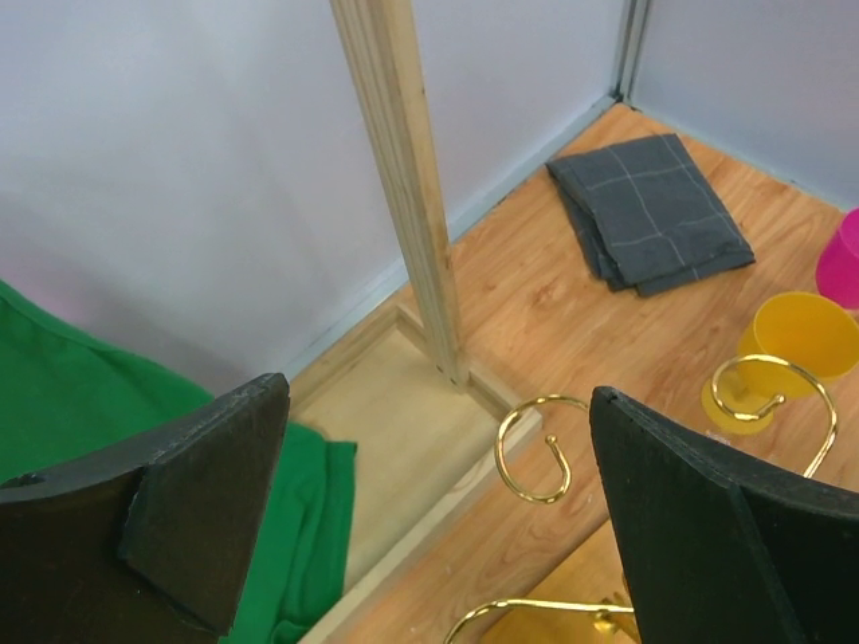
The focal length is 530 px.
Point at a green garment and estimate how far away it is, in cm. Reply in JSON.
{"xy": [75, 395], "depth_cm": 34.5}
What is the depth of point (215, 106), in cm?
42.5
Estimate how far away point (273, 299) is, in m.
0.607
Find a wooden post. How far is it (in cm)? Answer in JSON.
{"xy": [377, 27], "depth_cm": 24.3}
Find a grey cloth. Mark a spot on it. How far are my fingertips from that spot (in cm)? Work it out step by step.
Where the fingertips would meet: pixel (435, 392), depth ≈ 14.9 cm
Grey cloth: pixel (654, 228), depth ≈ 67.9 cm
Forward = object depth − fingertip depth = 67.9 − 14.9 = 53.0 cm
Right of the fingertips ≈ 28.2 cm
Down from the fingertips ≈ -14.6 cm
Straight-line distance = √(forward² + right² + down²) = √(53.0² + 28.2² + (-14.6)²) = 61.8 cm
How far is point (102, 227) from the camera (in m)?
0.418
